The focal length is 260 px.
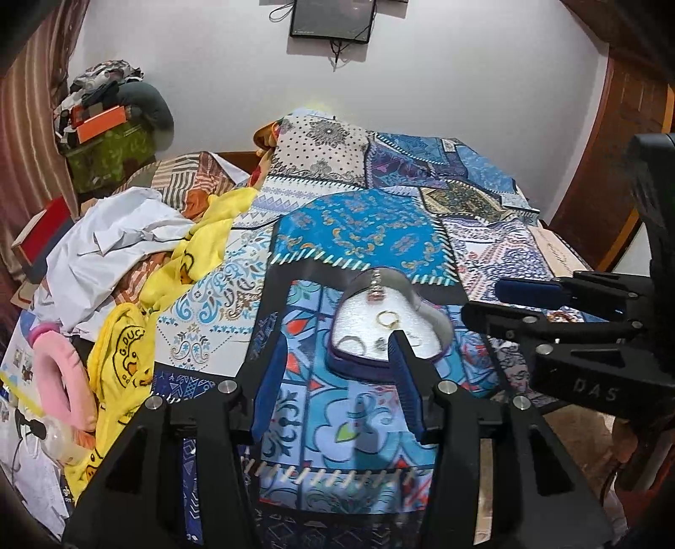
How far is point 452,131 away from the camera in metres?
1.33

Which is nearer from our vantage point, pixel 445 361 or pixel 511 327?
pixel 511 327

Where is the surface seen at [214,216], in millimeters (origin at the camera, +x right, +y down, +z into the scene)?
(-223, -100, 423)

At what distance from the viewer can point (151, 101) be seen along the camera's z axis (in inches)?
34.61

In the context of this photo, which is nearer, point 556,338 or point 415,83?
point 556,338

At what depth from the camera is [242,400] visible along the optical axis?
70 mm

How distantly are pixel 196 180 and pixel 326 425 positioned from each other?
2.902ft

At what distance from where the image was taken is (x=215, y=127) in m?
1.23

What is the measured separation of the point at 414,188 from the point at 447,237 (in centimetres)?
20.6

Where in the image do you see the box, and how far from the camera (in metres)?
[359,363], 0.176 metres

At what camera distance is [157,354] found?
0.22m

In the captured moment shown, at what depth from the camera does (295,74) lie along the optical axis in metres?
1.07

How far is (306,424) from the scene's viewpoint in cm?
15.9

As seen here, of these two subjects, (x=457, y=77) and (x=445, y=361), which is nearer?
(x=445, y=361)

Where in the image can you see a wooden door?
[625,127]

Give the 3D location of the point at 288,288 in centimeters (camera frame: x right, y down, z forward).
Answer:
(-4.7, 1.5, 24.1)

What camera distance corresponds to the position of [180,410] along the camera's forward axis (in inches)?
2.49

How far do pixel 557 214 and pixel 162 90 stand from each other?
3.10m

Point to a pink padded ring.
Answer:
(63, 380)

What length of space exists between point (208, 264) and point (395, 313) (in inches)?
10.58
